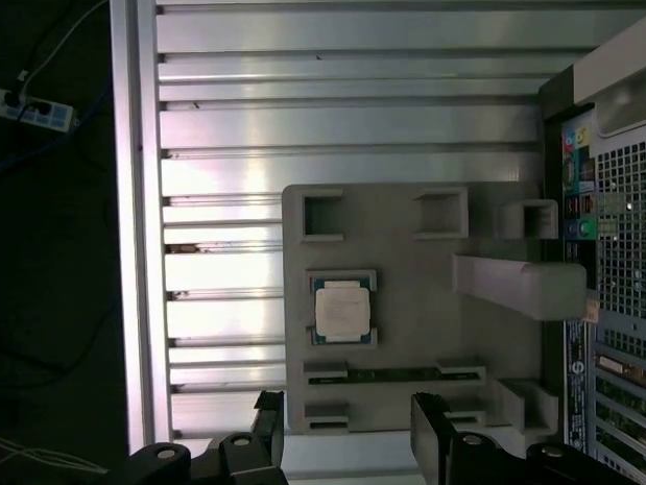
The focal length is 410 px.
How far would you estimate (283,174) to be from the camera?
34.7 cm

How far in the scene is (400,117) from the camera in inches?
13.72

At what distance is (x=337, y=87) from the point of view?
0.35 meters

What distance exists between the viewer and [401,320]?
1.131 ft

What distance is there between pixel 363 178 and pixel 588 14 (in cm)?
23.8

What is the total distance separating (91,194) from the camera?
1.15 meters

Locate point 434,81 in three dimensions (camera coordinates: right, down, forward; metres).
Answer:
(0.094, -0.136, 0.349)

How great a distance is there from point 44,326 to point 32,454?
0.38 m

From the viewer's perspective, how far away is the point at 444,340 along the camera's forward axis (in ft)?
1.14

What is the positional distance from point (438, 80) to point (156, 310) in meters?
0.31

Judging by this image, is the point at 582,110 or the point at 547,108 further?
the point at 547,108

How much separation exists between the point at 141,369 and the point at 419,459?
0.29 metres

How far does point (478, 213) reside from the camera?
34.5cm

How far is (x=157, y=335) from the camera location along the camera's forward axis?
1.135 ft

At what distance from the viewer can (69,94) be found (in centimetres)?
114.7

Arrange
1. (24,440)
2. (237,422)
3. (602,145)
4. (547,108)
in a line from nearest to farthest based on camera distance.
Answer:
(602,145) < (547,108) < (237,422) < (24,440)

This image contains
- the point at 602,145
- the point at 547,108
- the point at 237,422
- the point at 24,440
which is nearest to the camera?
the point at 602,145

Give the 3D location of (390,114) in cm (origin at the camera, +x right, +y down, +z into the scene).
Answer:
(5.7, -10.8, 34.8)

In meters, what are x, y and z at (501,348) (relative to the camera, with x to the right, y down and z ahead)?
(0.152, 0.091, 0.347)

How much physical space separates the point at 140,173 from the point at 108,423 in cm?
110.9

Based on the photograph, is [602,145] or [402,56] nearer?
[602,145]

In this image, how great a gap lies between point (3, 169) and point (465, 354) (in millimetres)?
1313

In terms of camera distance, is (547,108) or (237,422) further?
(237,422)
